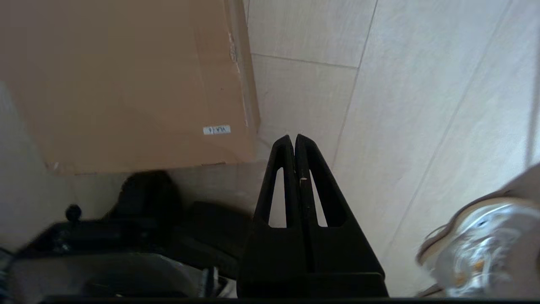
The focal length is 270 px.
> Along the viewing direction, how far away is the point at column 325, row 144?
Looks like 593 mm.
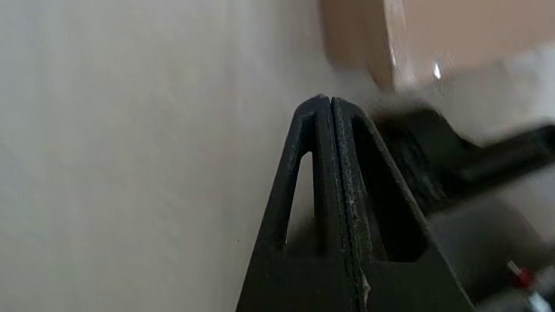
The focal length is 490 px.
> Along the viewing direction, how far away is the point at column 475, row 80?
Looks like 717 mm.
